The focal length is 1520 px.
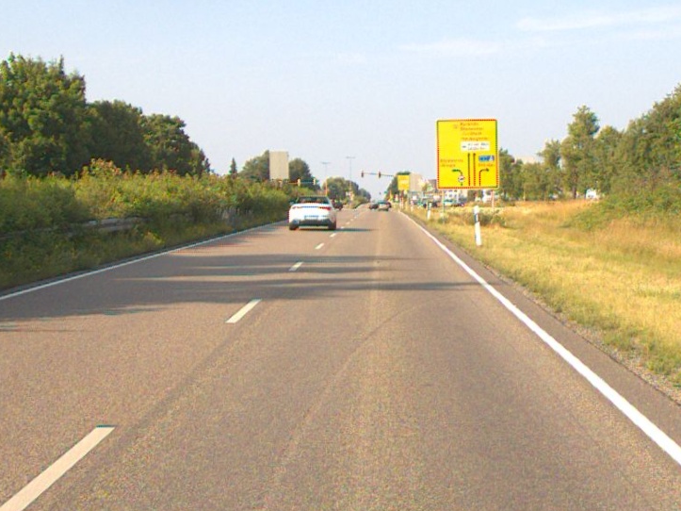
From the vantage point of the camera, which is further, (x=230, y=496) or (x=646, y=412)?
(x=646, y=412)

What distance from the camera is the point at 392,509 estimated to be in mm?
7494

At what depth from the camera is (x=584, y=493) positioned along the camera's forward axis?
7.90 metres

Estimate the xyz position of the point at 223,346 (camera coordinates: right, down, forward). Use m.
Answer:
(-1.15, 0.86, 15.17)

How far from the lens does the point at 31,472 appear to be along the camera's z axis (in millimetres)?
8349

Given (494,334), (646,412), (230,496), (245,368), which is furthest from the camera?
(494,334)

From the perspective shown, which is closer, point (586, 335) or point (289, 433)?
point (289, 433)

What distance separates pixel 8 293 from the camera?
22795 millimetres

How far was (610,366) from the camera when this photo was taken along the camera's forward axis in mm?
13604

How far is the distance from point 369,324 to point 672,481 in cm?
959

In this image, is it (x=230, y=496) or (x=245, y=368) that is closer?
(x=230, y=496)

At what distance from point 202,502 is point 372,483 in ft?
3.25

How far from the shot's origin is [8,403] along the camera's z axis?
1108cm

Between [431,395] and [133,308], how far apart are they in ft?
29.5

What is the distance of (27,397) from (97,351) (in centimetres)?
315

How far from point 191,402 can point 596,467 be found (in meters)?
3.62

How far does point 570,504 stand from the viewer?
7.52 meters

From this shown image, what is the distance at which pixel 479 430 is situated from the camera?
9.99 meters

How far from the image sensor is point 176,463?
28.3 feet

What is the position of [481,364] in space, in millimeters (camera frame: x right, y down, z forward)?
(1297, 948, 13959)

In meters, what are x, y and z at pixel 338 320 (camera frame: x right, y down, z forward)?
(-0.02, 0.74, 18.36)

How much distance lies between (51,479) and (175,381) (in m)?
4.29

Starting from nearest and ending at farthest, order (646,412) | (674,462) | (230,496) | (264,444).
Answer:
(230,496), (674,462), (264,444), (646,412)
